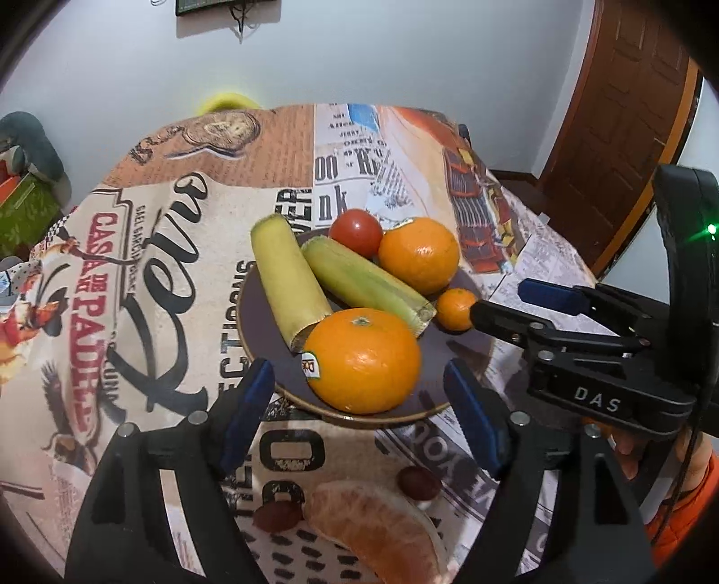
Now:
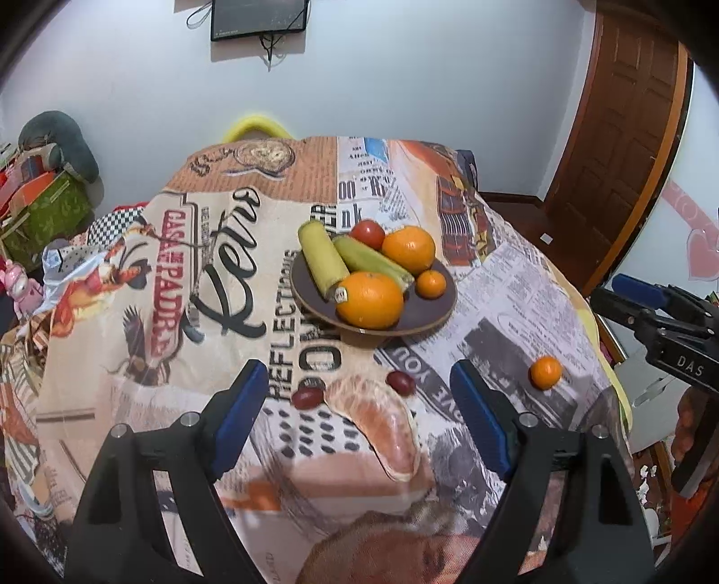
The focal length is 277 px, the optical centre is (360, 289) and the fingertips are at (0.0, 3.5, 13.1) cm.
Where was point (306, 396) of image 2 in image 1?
[275, 514]
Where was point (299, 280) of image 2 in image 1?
[250, 319]
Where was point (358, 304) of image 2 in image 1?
[341, 382]
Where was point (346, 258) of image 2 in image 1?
[324, 276]
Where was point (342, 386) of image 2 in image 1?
[330, 502]
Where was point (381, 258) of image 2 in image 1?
[379, 274]
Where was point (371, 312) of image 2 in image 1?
[364, 392]
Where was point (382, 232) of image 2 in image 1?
[377, 229]
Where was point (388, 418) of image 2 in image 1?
[403, 549]
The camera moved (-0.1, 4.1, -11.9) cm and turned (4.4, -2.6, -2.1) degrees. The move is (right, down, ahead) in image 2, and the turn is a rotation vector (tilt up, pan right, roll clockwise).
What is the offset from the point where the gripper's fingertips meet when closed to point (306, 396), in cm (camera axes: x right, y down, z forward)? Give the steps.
Same point in image 1: (275, 514)
Lens distortion: too large to triangulate
Depth ≈ 21.7 cm
Right of the camera ≈ -4.5 cm
Down from the camera ≈ 9.0 cm
From the fingertips = (right, down, depth) - fingertips = (-4.5, 9.0, 21.7) - (0.0, 3.5, 13.1) = (-4.5, 5.5, 8.6) cm
Is that point where the fingertips would close? no
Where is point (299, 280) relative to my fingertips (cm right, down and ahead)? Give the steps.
Same point in image 1: (250, 319)
Lens distortion: small
Without the rotation = (250, 319) rotated by (-4.4, 2.6, 2.1) degrees = (262, 336)
Parallax in y = 336 - 280 = 56 px
Pixels from centre = 336 - 289 = 47 px
Depth = (focal length × move down - pixels from centre × move ahead) / parallax = (277 × 4.1 - 47 × (-11.9)) / 56 = (1135.7 - (-559.3)) / 56 = 1695 / 56 = 30.3 cm
Right of the camera ≈ -6.9 cm
Down from the camera ≈ -0.9 cm
From the fingertips = (right, down, depth) - fingertips = (-6.9, -0.9, 30.3) - (0.0, 3.5, 13.1) = (-6.9, -4.4, 17.2) cm
Is that point where the fingertips would close? no
